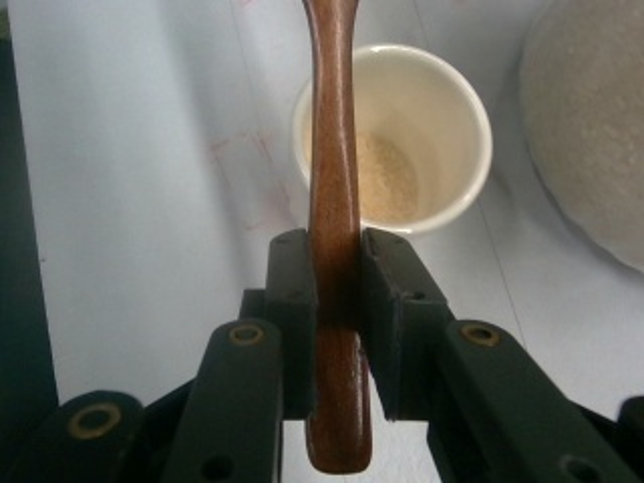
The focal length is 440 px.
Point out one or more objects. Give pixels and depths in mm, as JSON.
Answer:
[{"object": "cream rice container", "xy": [626, 141], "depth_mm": 144}, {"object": "brown wooden spoon", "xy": [335, 190], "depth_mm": 95}, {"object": "small white cup", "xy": [411, 129], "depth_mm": 178}]

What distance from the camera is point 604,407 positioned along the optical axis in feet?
0.648

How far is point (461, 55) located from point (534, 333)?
13.9 centimetres

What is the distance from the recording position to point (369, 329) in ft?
0.288

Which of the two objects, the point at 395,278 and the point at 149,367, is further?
the point at 149,367

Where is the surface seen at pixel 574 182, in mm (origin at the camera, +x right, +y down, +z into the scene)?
(97, -23, 174)

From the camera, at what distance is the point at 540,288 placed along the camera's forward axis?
205 millimetres

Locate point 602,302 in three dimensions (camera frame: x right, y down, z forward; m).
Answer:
(0.128, 0.028, 0.206)

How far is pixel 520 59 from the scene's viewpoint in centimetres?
22.6

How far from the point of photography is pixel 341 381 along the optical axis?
0.300ft

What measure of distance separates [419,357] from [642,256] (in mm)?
147

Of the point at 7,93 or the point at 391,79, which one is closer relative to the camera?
the point at 391,79

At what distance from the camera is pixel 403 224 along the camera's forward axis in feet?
0.434

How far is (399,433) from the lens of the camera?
187 mm

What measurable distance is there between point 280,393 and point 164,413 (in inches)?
0.71

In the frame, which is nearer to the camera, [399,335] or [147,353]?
[399,335]

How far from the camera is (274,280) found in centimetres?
7.9

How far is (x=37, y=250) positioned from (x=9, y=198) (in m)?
0.114
